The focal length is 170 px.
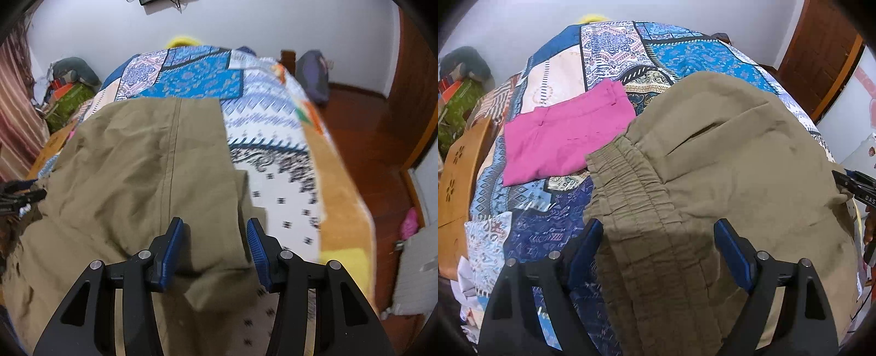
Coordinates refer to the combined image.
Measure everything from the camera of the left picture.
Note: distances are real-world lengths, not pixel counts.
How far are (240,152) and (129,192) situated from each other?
0.130m

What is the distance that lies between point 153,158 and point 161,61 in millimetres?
534

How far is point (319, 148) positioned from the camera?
0.219 metres

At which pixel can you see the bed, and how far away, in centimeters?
(274, 131), 20.5 centimeters

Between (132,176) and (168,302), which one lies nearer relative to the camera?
(168,302)

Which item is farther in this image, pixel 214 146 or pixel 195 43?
pixel 195 43

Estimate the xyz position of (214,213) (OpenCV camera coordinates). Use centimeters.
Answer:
(0.0, 2.6, 13.7)

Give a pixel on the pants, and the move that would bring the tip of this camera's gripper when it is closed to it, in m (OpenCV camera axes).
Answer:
(132,170), offset (-0.085, -0.048, 0.030)

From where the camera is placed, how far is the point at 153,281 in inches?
2.49

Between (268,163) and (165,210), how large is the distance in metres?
0.120

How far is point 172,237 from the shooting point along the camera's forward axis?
0.096m

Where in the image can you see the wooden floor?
(364, 115)

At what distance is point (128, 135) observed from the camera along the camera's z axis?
0.629 feet

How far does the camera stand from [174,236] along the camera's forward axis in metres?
0.097

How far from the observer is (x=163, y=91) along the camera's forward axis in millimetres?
335

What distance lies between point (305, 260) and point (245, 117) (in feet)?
0.635

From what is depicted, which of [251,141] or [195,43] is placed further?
[195,43]

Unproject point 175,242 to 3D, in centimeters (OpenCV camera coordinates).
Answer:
(-2.3, 3.7, 9.6)

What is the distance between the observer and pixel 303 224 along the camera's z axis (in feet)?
0.474

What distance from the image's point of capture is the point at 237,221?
130 millimetres
